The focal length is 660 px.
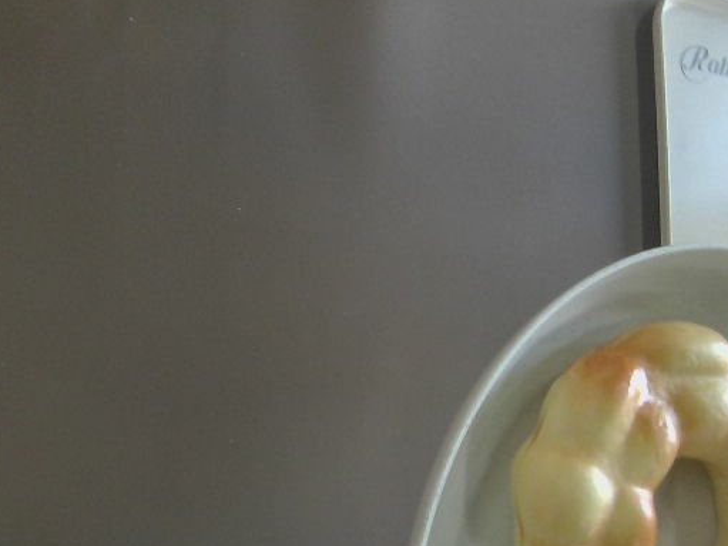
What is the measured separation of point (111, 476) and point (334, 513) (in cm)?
11.1

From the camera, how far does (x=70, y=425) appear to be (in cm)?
29.9

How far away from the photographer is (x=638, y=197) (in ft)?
1.431

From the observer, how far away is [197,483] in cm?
31.5

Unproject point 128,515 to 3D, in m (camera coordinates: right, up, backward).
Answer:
(-0.109, -0.112, -0.302)

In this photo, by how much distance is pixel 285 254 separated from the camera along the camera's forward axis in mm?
347

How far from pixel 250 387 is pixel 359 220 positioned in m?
0.108

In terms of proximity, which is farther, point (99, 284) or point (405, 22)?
point (405, 22)

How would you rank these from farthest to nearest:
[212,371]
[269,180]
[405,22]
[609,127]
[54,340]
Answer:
[609,127], [405,22], [269,180], [212,371], [54,340]

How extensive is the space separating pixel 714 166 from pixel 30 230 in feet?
1.402

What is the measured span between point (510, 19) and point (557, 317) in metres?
0.286

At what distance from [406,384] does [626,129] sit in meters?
0.229

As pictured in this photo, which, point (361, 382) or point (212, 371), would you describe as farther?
point (361, 382)

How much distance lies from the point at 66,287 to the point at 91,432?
69 millimetres

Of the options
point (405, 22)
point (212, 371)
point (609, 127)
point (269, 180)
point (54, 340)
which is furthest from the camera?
point (609, 127)

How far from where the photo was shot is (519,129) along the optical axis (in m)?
0.411

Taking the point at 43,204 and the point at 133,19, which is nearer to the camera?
the point at 43,204

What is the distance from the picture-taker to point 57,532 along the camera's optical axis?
11.45 inches

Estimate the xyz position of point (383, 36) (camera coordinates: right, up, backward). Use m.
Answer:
(0.011, 0.136, -0.386)

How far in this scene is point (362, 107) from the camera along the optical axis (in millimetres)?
375

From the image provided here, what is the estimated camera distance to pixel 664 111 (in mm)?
450

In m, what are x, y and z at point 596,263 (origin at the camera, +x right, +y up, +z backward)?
(0.145, 0.006, -0.417)

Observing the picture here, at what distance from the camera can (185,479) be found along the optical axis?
1.028ft
